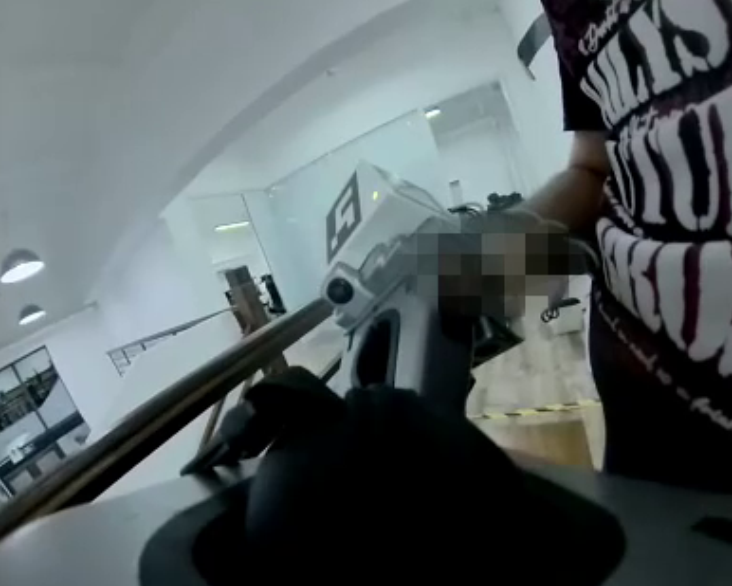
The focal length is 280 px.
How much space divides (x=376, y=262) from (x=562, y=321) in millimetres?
2353

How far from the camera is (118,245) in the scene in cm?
310.6

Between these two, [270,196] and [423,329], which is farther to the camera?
[270,196]

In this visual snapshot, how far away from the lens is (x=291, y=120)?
308.9 cm

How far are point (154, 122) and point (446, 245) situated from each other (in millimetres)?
2892

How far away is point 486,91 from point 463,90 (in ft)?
0.879

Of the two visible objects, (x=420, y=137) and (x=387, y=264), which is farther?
(x=420, y=137)

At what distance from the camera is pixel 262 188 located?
408.8 centimetres

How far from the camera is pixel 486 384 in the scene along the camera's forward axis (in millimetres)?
1849

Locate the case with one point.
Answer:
(391,492)

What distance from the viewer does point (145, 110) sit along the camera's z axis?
1871 mm

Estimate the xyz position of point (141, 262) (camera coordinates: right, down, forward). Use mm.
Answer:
(-2951, -430, 3243)

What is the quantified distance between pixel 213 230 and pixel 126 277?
62.34 inches

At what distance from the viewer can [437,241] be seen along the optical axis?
5.64 inches

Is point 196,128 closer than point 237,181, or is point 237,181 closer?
point 196,128

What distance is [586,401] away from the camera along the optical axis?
1.240m

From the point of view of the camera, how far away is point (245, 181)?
3777mm

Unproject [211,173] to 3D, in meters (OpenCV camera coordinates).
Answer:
(-1.864, -1.457, 3.129)
